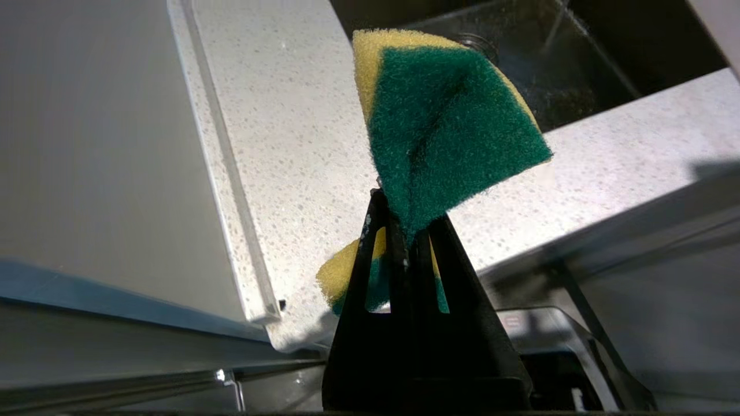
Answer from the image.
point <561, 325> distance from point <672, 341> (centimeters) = 22.2
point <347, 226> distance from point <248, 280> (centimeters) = 10.2
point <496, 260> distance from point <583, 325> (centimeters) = 89.1
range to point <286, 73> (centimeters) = 40.7
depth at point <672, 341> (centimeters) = 82.0
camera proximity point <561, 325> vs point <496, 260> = point <496, 260>
